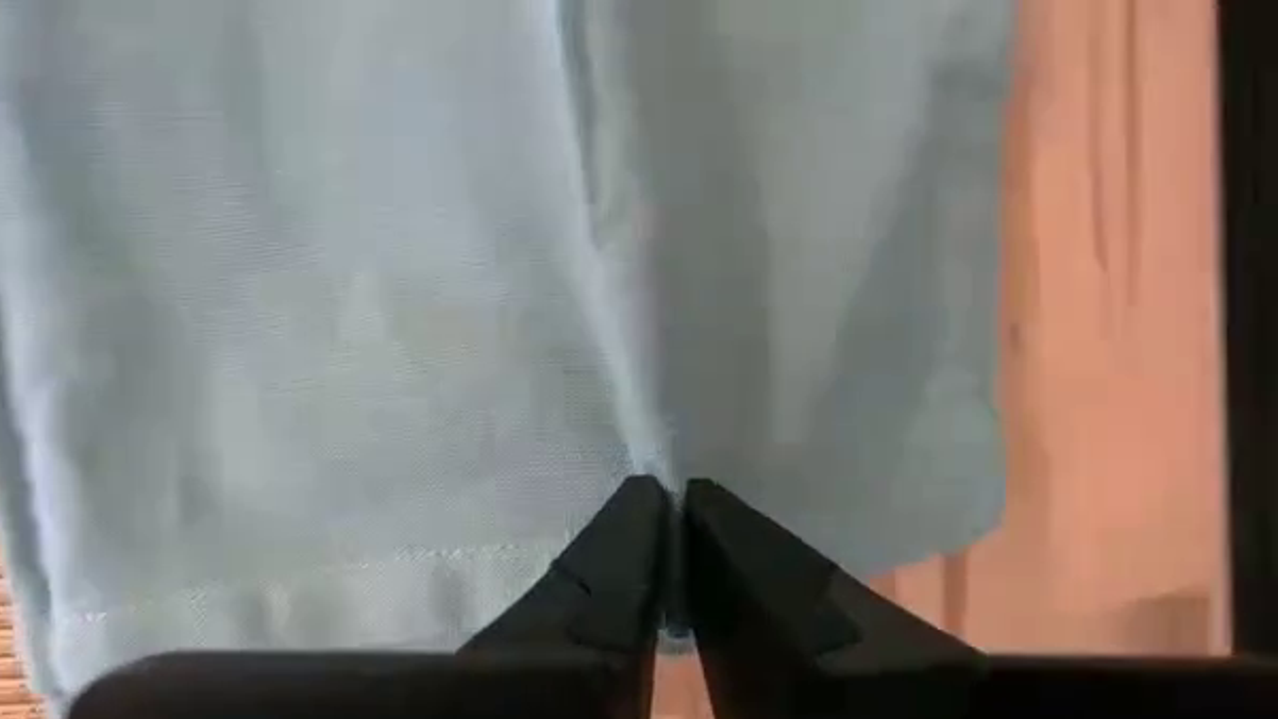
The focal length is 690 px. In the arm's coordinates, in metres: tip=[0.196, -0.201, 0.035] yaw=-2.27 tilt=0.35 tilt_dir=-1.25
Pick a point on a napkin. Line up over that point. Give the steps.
Napkin: at (449, 277)
Going straight down, the gripper lands at: (620, 473)
Gap right in the picture ≈ -0.033 m
Gap up in the picture ≈ 0.040 m
Picture right, in the arm's axes = (cos(yaw), sin(yaw)) = (cos(-2.27), sin(-2.27)) = (-0.644, -0.765)
Picture up, in the arm's axes = (-sin(yaw), cos(yaw)) = (0.765, -0.644)
Move = gap right × picture right + gap up × picture up = -0.033 × (-0.644, -0.765) + 0.040 × (0.765, -0.644) = (0.052, -0.001) m
Goal = tip + move = (0.196, -0.201) + (0.052, -0.001) = (0.248, -0.202) m
Distance to move = √(0.052² + (-0.001)²) = 0.052 m
Lined up already (within 0.02 m)? 0.052 ≥ 0.02, so no
